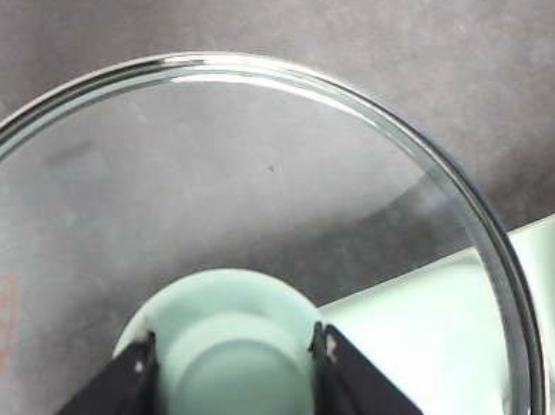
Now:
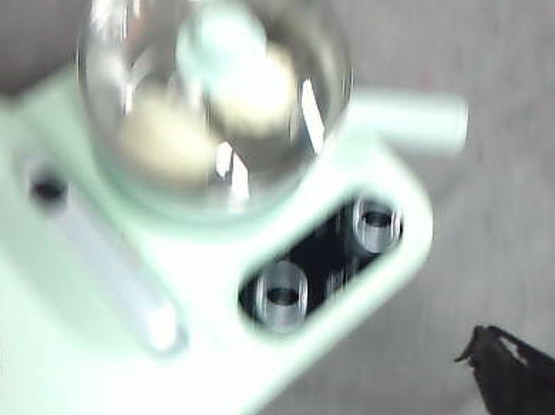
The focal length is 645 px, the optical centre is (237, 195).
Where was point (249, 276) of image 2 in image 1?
out of view
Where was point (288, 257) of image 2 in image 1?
out of view
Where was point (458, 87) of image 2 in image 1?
out of view
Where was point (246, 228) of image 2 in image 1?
out of view
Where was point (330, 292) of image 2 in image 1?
out of view
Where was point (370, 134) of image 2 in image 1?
out of view
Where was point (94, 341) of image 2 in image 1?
out of view
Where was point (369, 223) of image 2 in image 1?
out of view
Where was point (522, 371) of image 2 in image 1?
on the gripper
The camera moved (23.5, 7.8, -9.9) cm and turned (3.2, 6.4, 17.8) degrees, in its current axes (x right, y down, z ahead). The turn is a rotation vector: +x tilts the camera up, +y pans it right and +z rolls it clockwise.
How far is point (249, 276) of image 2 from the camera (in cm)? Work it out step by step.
In image 1: out of view, so can't triangulate
Depth ≈ 41.8 cm
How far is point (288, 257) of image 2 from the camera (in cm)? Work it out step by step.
In image 1: out of view, so can't triangulate
Depth ≈ 42.4 cm
